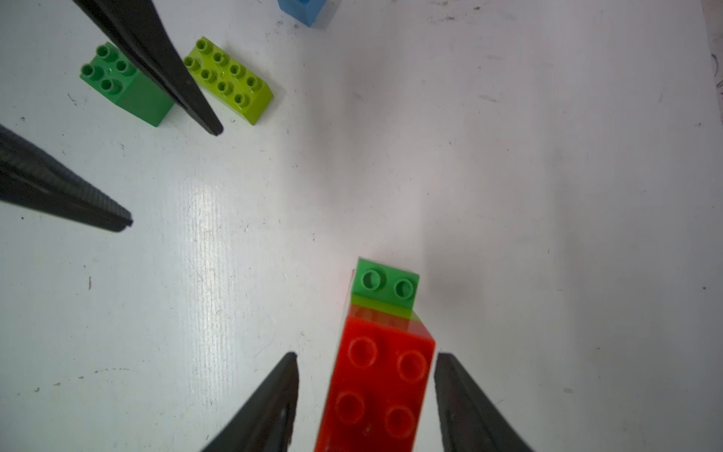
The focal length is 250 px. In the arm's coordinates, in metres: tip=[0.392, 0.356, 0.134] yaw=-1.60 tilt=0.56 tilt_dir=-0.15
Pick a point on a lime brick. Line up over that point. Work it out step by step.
Lime brick: at (224, 77)
Going straight down, the gripper lands at: (365, 368)
Gap right in the image ≈ -0.109 m
Gap up in the image ≈ 0.171 m
Image right, in the arm's axes = (cos(yaw), sin(yaw)) = (cos(-1.60), sin(-1.60)) = (-0.029, -1.000)
Image up, in the arm's axes = (-sin(yaw), cos(yaw)) = (1.000, -0.029)
Move = gap right × image right + gap up × image up = -0.109 × (-0.029, -1.000) + 0.171 × (1.000, -0.029) = (0.174, 0.104) m
Goal = tip + move = (0.392, 0.356) + (0.174, 0.104) = (0.566, 0.460) m
Distance to move = √(0.174² + 0.104²) = 0.203 m
Lined up to begin with (within 0.02 m)? 0.203 ≥ 0.02, so no
